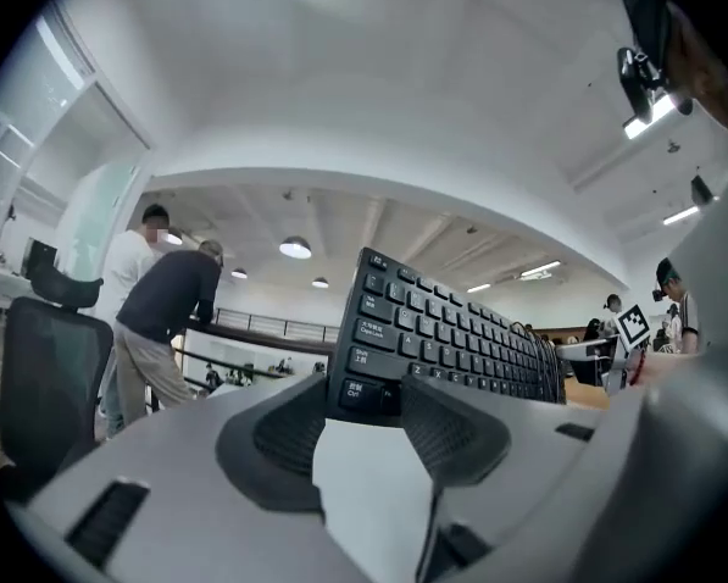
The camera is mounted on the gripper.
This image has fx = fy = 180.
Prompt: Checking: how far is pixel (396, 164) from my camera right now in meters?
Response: 1.38m

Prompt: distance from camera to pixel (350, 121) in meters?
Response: 1.39m

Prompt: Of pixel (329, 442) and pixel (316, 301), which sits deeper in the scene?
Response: pixel (316, 301)

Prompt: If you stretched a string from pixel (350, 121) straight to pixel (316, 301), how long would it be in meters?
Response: 4.44m

